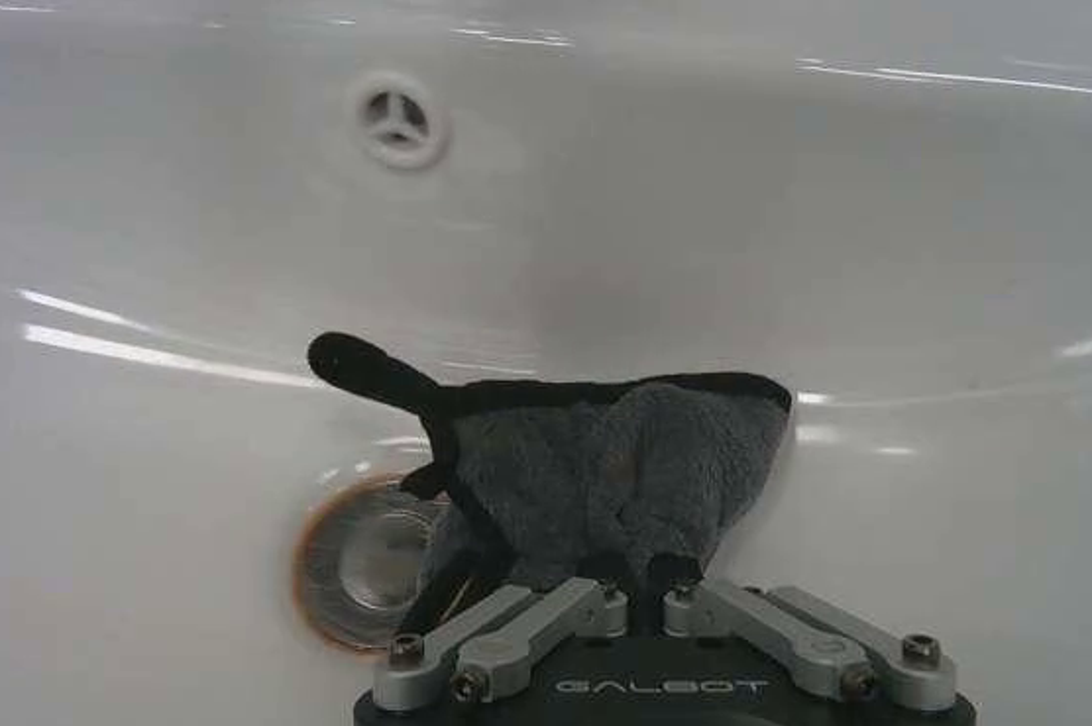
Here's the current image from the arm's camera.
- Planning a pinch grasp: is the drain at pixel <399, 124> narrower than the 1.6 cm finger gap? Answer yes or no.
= No
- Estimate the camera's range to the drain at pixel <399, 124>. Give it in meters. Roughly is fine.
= 0.24
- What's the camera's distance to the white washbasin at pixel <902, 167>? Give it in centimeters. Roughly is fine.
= 22
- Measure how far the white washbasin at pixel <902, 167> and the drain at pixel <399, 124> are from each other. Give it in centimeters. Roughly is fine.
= 15
